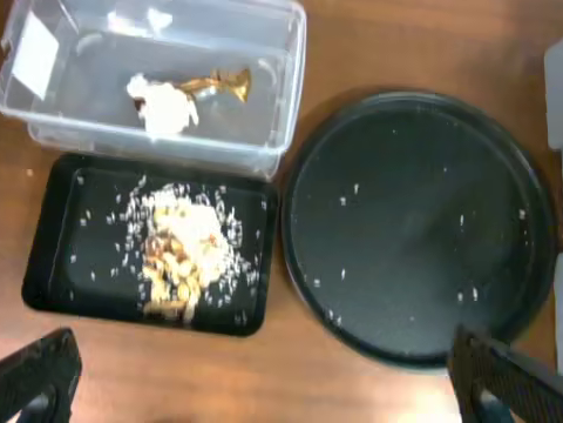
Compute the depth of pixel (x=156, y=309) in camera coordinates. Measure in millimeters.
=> 451
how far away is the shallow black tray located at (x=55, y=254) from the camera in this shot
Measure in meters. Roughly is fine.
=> 0.45
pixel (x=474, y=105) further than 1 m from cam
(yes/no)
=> no
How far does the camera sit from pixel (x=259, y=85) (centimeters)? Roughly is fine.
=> 52
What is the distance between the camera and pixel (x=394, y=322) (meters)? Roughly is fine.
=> 0.48
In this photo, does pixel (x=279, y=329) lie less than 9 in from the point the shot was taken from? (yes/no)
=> no
